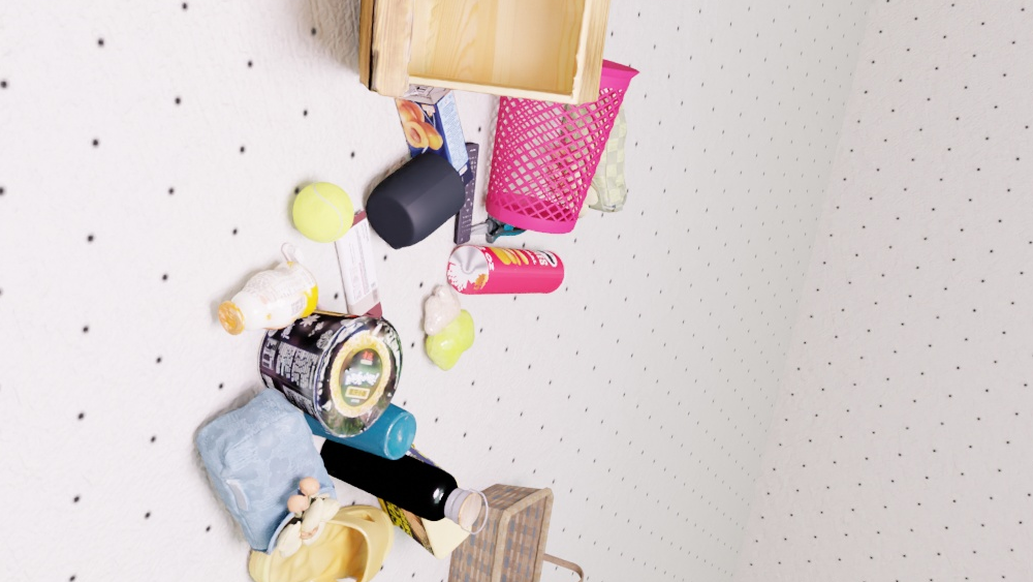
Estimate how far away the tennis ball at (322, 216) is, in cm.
101.7
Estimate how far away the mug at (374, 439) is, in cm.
112.3
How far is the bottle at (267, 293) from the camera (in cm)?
98.6
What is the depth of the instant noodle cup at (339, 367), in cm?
104.7
